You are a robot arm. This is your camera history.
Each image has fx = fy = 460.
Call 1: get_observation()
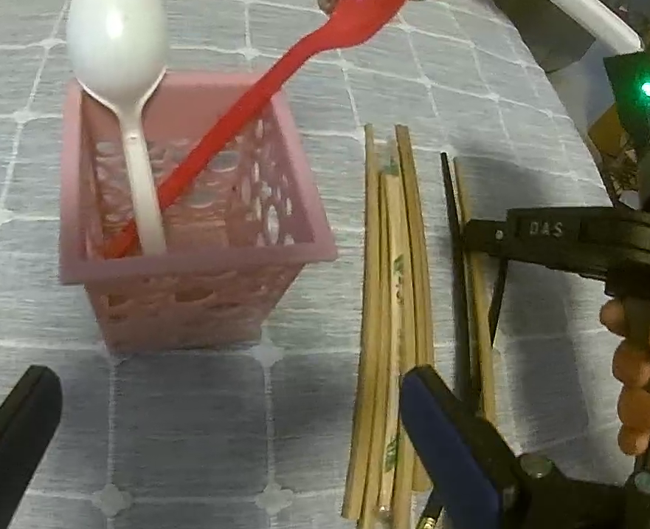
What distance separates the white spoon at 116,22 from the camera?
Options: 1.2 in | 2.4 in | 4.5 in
4.5 in
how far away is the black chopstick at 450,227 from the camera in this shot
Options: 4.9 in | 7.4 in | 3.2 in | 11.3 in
11.3 in
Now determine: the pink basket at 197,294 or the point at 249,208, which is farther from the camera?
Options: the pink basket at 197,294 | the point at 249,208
the point at 249,208
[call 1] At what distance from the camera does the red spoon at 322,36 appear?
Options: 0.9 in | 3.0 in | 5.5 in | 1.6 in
5.5 in
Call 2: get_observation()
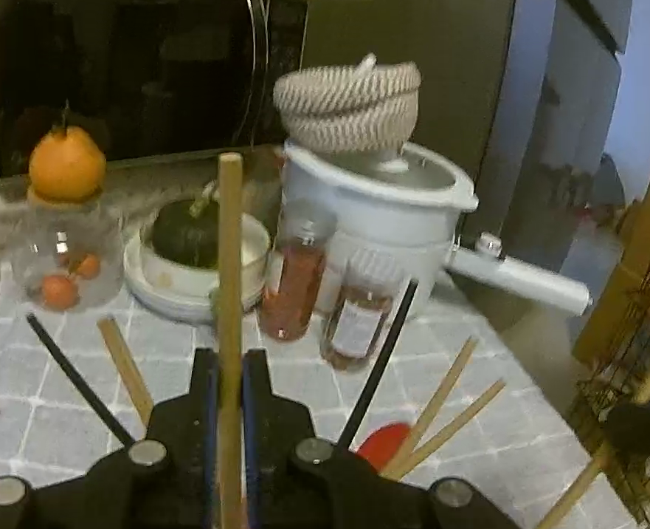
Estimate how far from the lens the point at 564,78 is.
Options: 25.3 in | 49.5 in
25.3 in
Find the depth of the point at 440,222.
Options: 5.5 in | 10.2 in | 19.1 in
19.1 in
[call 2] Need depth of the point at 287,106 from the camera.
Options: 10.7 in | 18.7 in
18.7 in
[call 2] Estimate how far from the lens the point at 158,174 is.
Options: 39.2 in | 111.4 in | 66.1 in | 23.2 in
23.2 in
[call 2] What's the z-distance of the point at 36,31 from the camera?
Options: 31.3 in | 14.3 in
14.3 in
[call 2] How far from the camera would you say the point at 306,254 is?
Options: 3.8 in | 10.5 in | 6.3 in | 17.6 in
17.6 in
